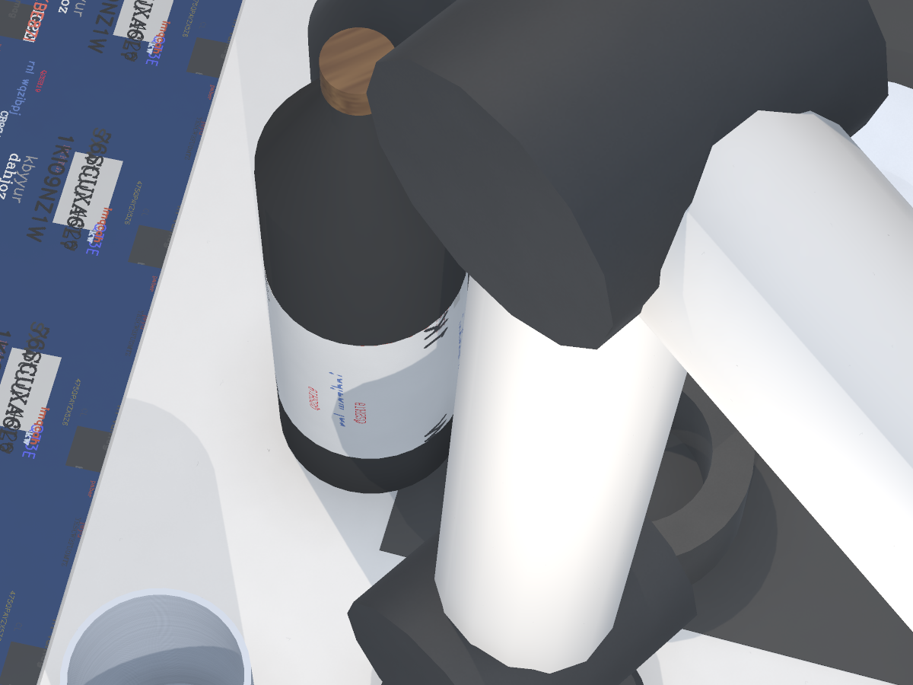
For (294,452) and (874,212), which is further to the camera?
(294,452)

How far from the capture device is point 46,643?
2.213 metres

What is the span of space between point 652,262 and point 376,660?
0.467 meters

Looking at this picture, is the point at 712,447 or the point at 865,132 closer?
the point at 712,447

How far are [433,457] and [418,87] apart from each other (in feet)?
2.062

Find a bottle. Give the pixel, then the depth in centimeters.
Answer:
(354, 287), 119.4 centimeters

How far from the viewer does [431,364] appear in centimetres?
128.1

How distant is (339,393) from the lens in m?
1.286

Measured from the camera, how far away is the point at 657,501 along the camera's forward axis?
4.526ft

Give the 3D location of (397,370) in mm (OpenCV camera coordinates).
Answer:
(-25, 12, 1267)

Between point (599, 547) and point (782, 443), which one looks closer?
point (782, 443)

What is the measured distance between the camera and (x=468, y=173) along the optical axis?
765 mm

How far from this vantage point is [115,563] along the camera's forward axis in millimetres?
1364

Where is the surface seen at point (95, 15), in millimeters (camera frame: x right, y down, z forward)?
(-303, -275, 2466)

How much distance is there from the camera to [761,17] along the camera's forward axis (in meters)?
0.749

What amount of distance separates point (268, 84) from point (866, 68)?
0.742 meters

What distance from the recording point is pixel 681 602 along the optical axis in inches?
45.52

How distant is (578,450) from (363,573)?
0.455 meters
